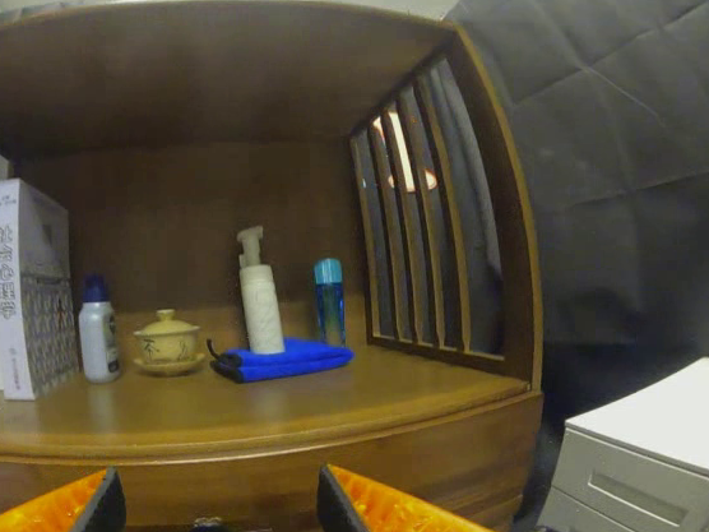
Which of the two, the blue cloth at pixel (286, 360) or the blue bottle at pixel (328, 299), is further from the camera?
=> the blue bottle
Is it the case that the drawer at pixel (209, 486) lies farther from the camera than the small white bottle at pixel (98, 329)?
=> no
What's farther from the viewpoint: the lidded cup at pixel (167, 341) or the curved wooden cabinet at pixel (514, 204)?
=> the lidded cup
Any idea how far the small white bottle at pixel (98, 329) is from the drawer at pixel (209, 486)?
=> 260 mm
